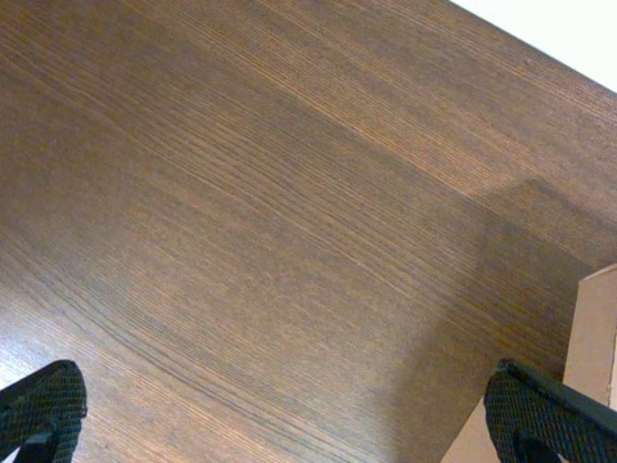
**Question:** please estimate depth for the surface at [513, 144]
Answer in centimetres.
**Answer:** 38.2 centimetres

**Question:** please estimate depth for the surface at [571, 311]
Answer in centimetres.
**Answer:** 37.7 centimetres

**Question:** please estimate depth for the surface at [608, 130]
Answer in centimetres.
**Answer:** 38.6 centimetres

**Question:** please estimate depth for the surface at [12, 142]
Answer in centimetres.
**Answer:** 36.4 centimetres

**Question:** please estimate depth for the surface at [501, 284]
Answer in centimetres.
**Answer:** 37.6 centimetres

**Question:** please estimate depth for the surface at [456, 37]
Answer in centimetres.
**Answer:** 38.5 centimetres

